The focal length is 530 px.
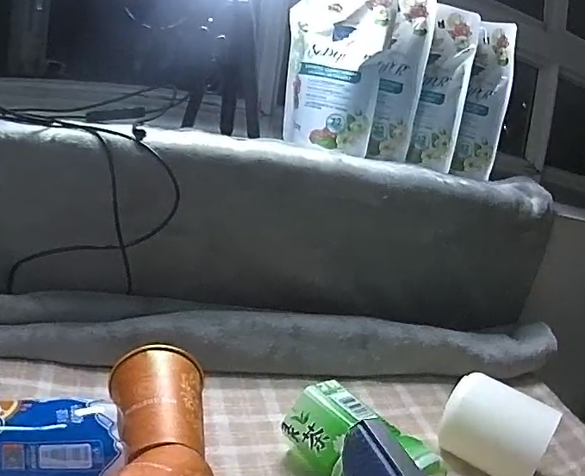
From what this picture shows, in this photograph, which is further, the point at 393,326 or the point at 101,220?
the point at 393,326

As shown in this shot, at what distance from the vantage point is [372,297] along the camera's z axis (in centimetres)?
54.3

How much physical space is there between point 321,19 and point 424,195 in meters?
0.236

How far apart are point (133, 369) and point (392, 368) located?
27.4cm

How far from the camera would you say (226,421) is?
402 millimetres

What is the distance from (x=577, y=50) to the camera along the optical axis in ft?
4.717

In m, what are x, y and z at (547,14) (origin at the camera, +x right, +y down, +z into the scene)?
(0.809, -0.661, 1.374)

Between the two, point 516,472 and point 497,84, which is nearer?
point 516,472

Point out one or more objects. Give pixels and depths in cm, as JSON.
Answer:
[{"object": "blue-orange bottle", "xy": [25, 447], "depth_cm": 24.6}]

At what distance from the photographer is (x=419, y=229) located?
53.6cm

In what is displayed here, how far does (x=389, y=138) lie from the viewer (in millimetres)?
638

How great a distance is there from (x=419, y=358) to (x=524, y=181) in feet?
0.874

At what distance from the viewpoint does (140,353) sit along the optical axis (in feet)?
1.140

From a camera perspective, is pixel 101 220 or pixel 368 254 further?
pixel 368 254

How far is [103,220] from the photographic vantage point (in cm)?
43.5

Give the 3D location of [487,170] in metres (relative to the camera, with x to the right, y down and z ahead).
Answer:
(0.267, -0.092, 0.682)

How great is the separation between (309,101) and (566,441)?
1.506 ft

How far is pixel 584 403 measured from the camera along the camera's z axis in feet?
2.455
